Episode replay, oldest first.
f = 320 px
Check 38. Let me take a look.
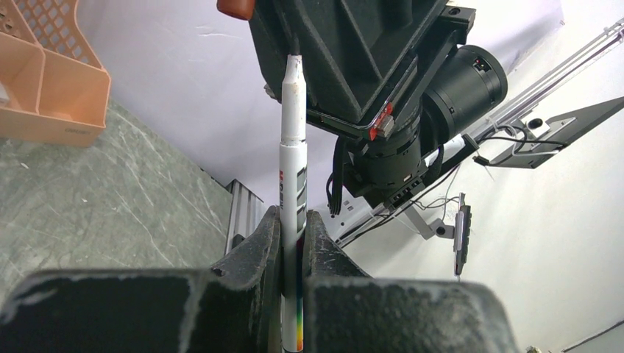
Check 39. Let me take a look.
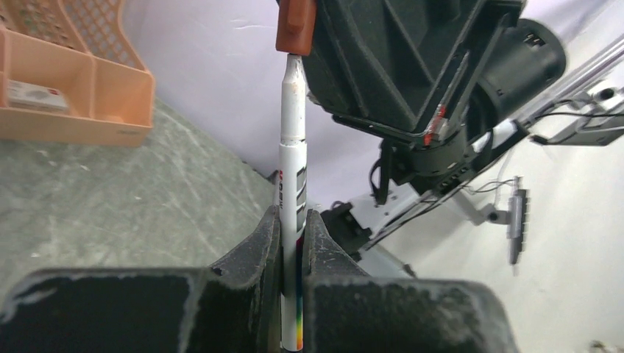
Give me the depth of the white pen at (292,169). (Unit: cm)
11.0
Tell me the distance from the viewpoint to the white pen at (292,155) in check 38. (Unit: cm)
10.8
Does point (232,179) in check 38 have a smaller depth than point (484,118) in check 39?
No
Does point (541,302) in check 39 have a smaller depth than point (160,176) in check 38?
No
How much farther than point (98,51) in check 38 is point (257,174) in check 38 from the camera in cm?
17.4
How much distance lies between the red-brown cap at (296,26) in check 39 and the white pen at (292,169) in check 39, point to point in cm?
4.5
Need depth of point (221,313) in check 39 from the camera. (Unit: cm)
4.2
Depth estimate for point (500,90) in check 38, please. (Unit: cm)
23.0
